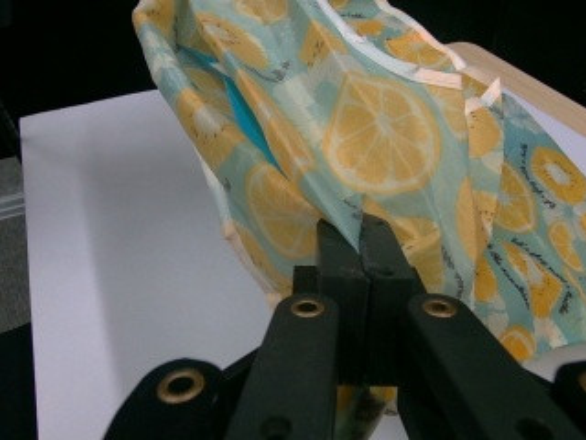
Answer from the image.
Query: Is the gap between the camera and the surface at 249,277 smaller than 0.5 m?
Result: yes
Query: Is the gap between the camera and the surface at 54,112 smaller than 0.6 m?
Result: yes
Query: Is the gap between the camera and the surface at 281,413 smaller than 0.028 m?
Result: no
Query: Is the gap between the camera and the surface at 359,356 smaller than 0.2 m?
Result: yes
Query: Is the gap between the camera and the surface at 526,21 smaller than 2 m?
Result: yes
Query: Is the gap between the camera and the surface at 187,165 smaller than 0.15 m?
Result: no
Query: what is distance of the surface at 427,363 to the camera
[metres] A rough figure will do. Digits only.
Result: 0.06
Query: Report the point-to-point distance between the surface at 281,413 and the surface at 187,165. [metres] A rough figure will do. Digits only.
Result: 0.33
